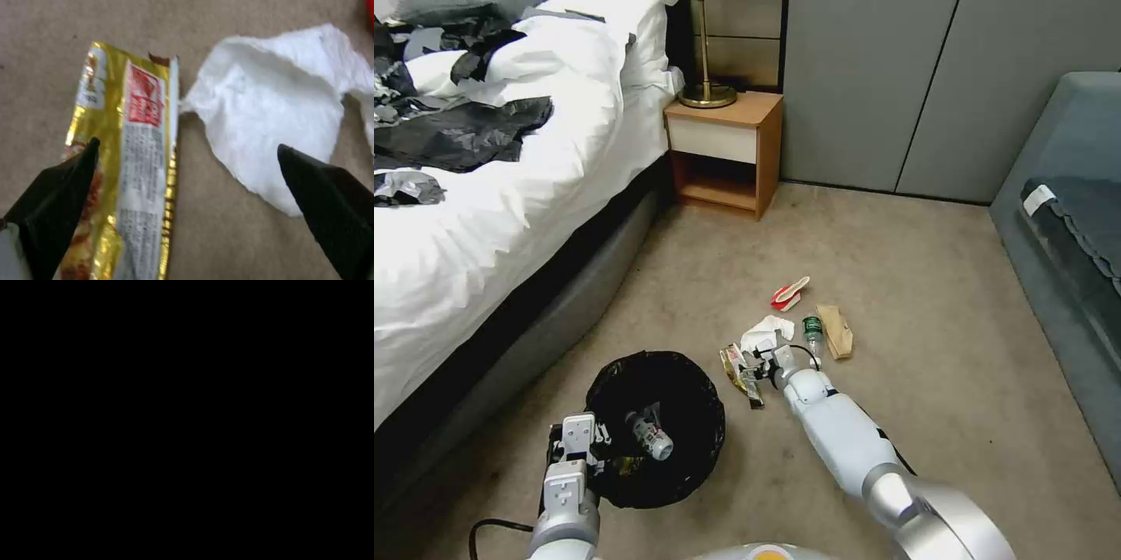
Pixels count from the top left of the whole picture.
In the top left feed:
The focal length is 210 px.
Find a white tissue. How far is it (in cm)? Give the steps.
Position in the image: (276, 111)
Endpoints: (228, 170), (358, 53)
Apparent size = sqrt((358 - 228)^2 + (170 - 53)^2) = 175 px
Physical size ≈ 12.8 cm
Depth = focal length * physical size / apparent size = 210 * 12.8 / 175 = 15.4 cm
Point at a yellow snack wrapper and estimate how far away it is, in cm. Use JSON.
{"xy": [139, 171], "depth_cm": 14.5}
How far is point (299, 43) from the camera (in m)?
0.158
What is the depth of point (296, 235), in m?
0.142
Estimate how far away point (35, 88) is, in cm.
18.0
